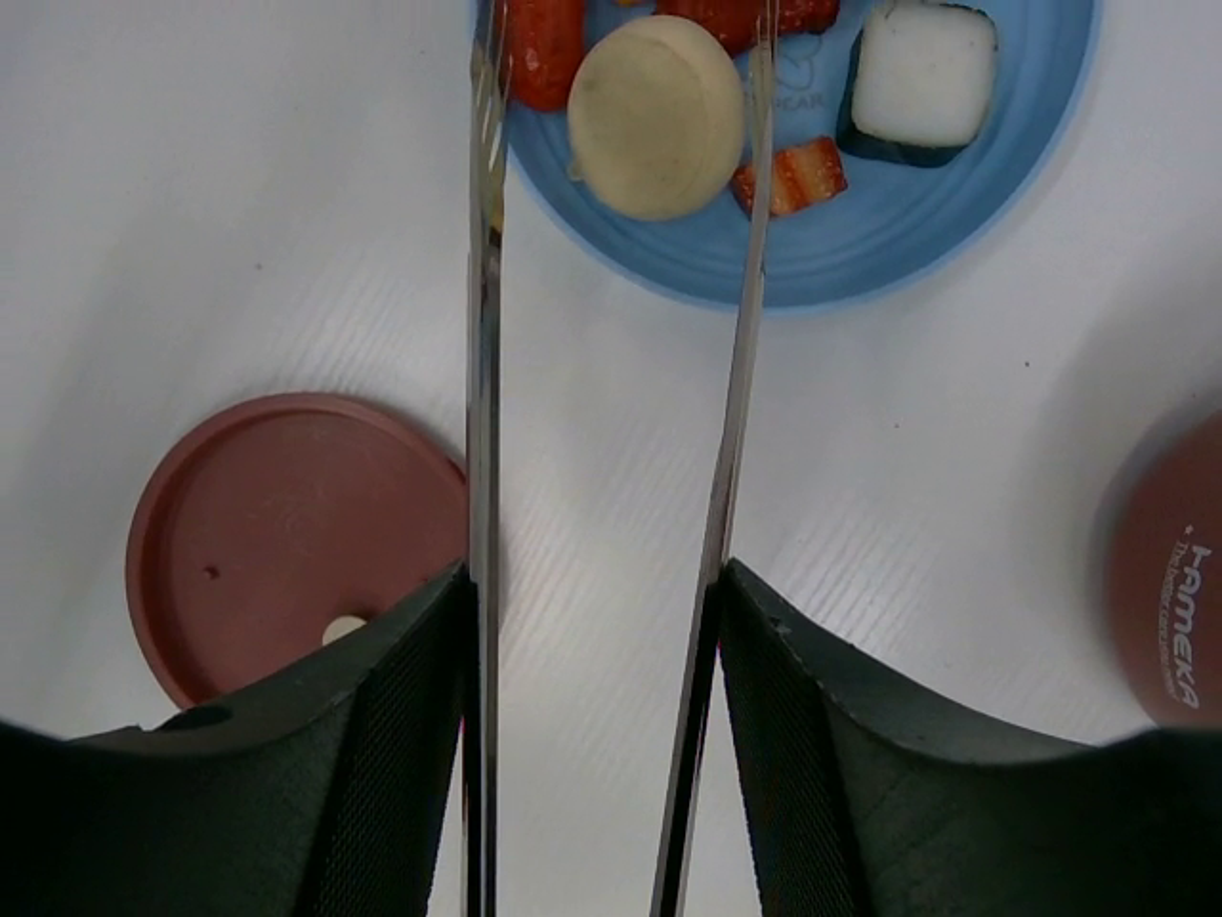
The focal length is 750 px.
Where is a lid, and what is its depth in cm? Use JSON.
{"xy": [302, 511], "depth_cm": 28.5}
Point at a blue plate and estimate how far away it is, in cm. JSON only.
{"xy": [902, 218], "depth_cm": 25.9}
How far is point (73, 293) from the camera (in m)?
0.28
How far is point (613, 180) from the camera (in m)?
0.24
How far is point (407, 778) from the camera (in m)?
0.09
